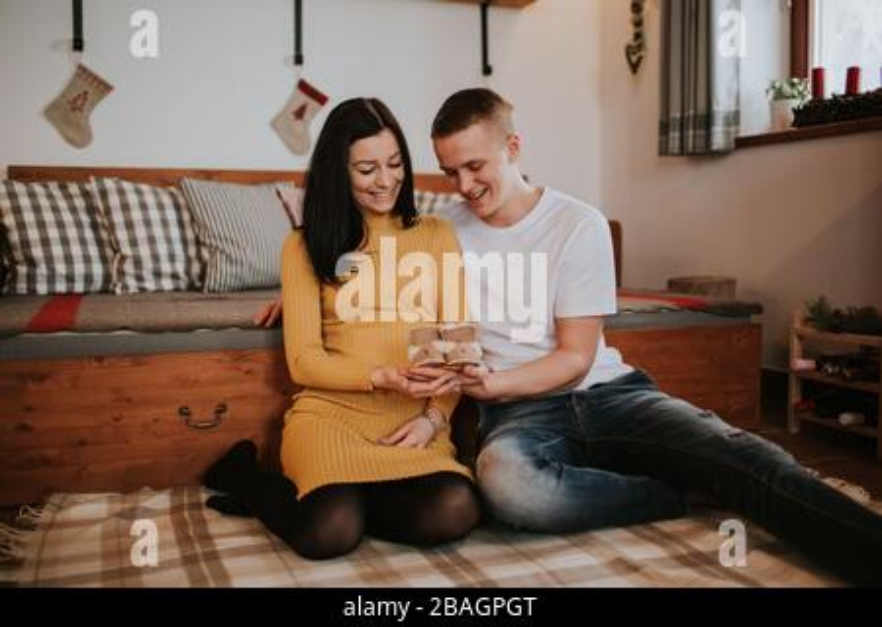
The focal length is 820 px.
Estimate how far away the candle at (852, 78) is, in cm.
236.3
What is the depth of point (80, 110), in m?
2.58
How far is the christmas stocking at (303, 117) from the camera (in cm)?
285.5
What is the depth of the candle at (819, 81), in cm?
251.8
